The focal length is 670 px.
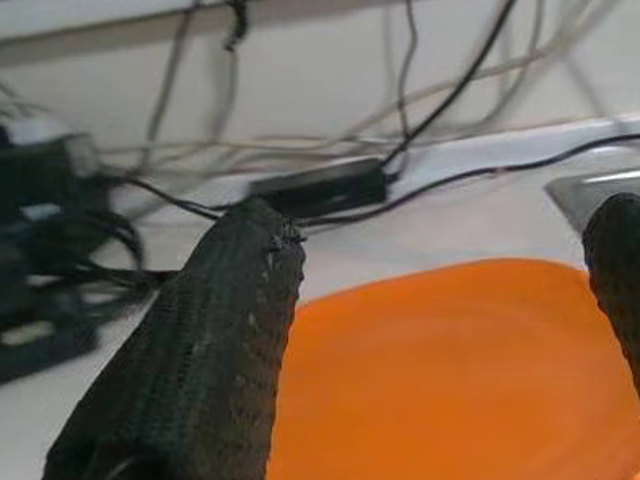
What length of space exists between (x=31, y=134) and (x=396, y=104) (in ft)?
1.10

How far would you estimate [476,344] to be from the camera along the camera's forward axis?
0.34 m

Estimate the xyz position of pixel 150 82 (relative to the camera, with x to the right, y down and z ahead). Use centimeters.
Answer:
(-17.1, -16.0, 67.2)

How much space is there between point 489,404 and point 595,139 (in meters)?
0.42

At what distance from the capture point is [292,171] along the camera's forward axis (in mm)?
668

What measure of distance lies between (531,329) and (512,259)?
2.97 inches

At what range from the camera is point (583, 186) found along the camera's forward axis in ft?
1.79

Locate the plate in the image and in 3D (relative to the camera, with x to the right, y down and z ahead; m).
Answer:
[450,410], at (0.058, 0.077, 0.293)

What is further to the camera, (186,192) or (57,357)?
(186,192)

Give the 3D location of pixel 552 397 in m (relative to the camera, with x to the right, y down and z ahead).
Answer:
(0.102, 0.069, 0.281)

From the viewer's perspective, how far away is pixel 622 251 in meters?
0.09

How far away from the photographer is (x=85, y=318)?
455 mm

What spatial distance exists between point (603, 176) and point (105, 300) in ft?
1.39

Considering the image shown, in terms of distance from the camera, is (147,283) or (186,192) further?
(186,192)

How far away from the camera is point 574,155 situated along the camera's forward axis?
62.4 centimetres

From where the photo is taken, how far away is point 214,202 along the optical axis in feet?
2.21

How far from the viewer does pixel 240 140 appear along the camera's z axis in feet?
2.19

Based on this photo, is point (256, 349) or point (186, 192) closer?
point (256, 349)
